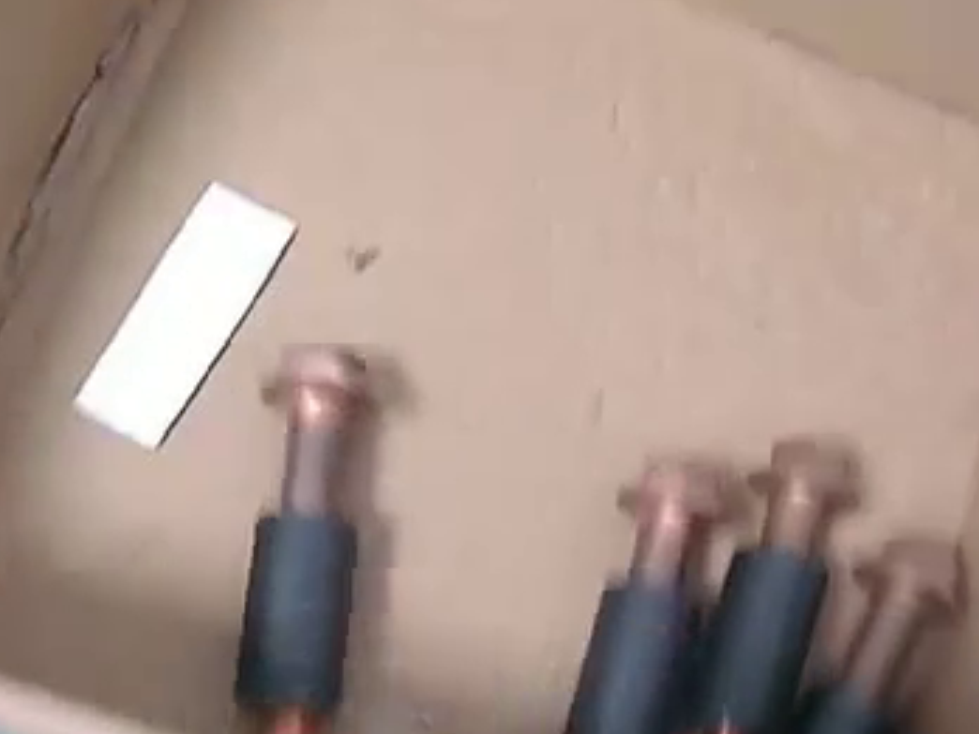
gripper aperture needed for the white label (millimeters)?

19 mm

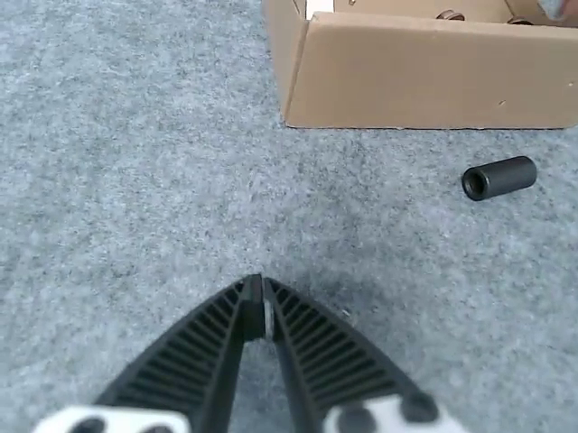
gripper aperture needed for the black sleeve (millimeters)?

17 mm

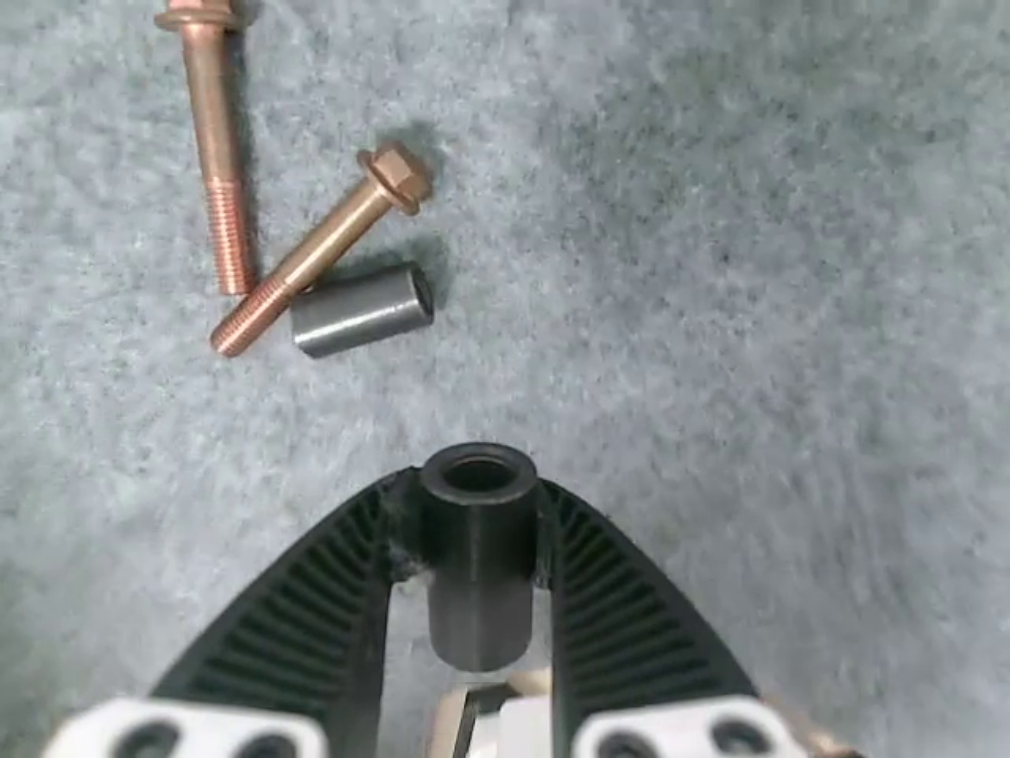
gripper aperture needed for the loose sleeve seen at x=365, y=310 (millimeters)?

17 mm

